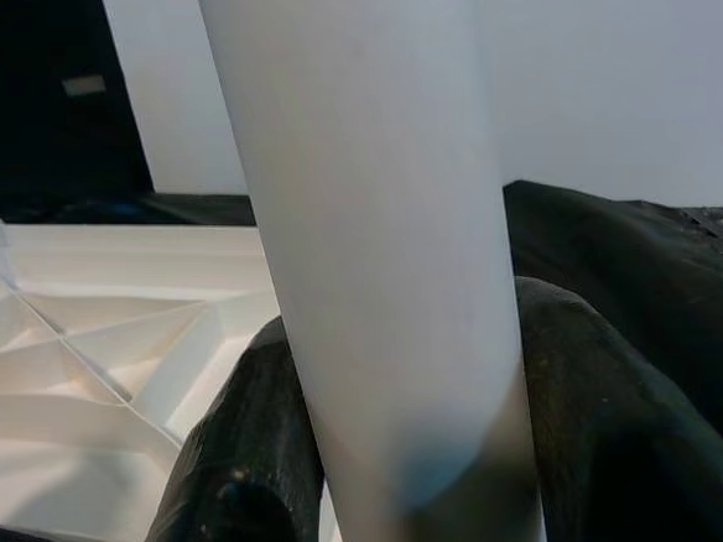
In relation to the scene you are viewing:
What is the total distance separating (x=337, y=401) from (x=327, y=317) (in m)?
0.011

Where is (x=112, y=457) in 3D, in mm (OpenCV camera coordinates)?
(-134, 100, 272)

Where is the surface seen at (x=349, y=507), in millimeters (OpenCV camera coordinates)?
(-2, 34, 72)

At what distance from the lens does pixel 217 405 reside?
0.066 metres

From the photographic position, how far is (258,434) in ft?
0.193

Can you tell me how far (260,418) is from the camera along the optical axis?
2.39 inches

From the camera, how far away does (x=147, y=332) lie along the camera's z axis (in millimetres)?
346

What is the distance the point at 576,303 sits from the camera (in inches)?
2.82

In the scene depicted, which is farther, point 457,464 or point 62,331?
point 62,331

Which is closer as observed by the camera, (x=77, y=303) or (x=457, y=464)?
(x=457, y=464)

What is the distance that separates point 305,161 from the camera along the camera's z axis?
58 mm

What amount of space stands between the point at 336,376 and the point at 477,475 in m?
0.023

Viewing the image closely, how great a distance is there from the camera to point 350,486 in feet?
0.230

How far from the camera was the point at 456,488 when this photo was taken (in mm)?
66

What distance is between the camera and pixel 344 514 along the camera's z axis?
7.4 cm

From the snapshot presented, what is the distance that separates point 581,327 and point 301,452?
4.0 centimetres

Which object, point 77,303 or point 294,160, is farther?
point 77,303

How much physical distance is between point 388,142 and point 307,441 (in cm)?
4.0

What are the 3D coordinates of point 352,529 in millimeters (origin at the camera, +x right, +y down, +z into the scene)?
(-1, 37, 74)

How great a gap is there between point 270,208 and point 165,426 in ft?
0.816
